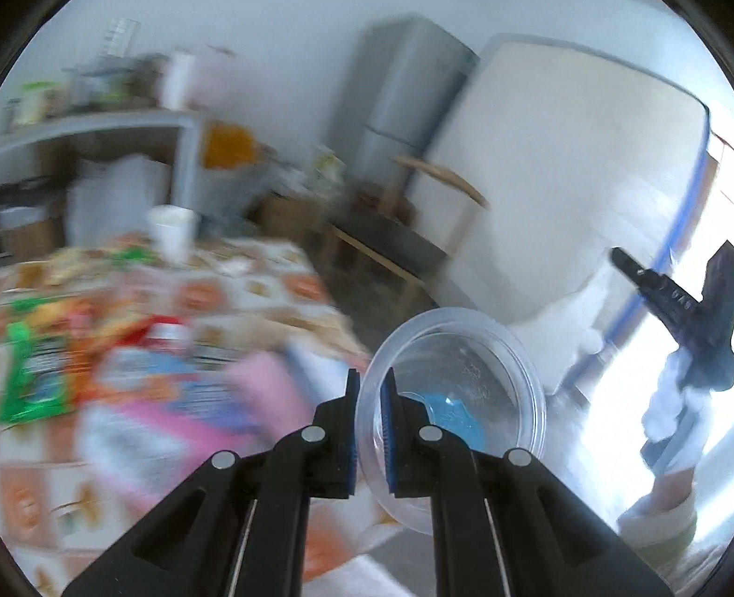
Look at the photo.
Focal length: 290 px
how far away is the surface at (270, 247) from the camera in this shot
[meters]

~0.603m

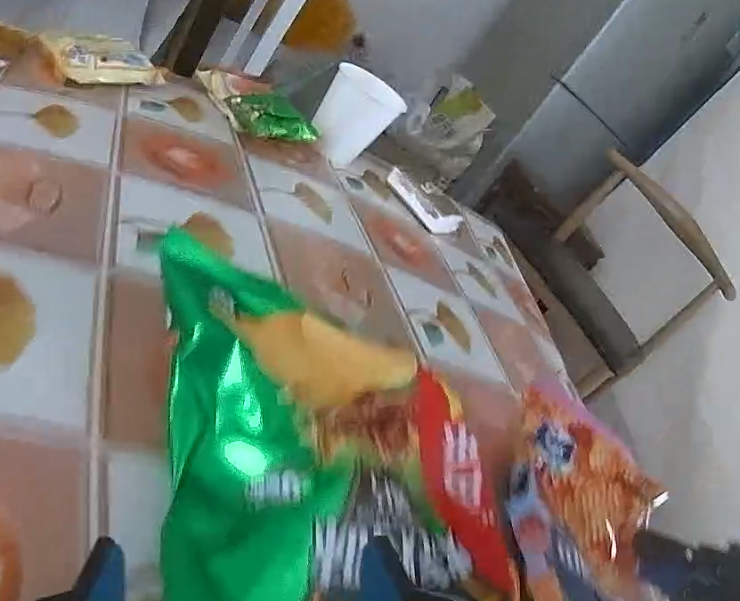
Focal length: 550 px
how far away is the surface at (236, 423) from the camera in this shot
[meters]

~0.190m

